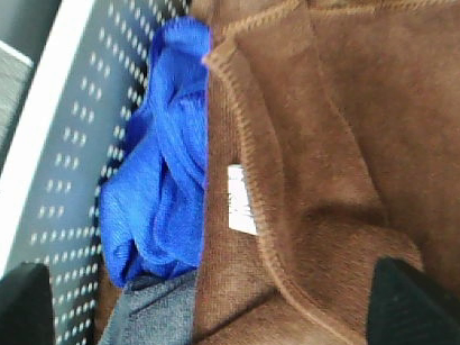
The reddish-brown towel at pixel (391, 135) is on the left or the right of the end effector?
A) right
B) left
A
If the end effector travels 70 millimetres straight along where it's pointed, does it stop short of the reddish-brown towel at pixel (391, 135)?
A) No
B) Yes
B
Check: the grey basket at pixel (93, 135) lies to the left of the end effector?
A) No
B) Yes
B
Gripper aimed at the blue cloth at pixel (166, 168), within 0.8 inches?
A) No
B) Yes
A
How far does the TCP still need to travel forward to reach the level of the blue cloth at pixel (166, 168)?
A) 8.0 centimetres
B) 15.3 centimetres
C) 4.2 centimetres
B
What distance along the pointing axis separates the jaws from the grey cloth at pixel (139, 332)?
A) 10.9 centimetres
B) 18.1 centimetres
A
